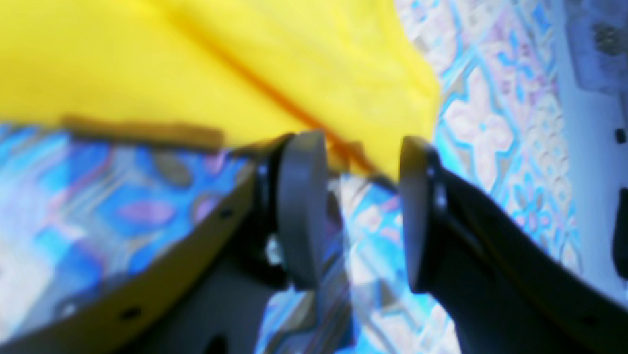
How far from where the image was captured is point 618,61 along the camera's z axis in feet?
1.38

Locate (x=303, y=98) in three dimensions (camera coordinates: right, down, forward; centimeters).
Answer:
(-0.4, -3.3, 15.6)

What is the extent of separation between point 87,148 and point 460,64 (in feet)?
0.74

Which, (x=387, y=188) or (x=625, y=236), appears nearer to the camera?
(x=387, y=188)

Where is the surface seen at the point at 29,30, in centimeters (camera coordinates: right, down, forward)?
(-8.2, -4.2, 11.7)

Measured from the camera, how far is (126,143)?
128 millimetres

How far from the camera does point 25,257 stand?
110 millimetres

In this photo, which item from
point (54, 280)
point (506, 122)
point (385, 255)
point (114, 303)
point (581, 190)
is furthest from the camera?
point (581, 190)

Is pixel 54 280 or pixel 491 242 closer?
pixel 491 242

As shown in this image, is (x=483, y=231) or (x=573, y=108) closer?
(x=483, y=231)

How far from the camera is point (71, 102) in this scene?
120 millimetres

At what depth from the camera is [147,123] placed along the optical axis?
0.13 meters

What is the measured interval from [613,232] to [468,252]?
1.406 feet

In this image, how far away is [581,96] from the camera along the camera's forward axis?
382 millimetres

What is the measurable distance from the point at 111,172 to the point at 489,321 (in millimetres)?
116

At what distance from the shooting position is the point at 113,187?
0.408ft

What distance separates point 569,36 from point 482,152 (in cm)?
25.3

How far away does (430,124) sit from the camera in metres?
0.21

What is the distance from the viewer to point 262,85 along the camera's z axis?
15.2 cm

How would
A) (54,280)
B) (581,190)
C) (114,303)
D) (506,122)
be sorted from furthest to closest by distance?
1. (581,190)
2. (506,122)
3. (54,280)
4. (114,303)

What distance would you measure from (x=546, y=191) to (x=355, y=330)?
0.23 m

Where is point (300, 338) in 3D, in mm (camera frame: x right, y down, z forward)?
(-5, 65, 151)

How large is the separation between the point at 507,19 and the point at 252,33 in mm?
263
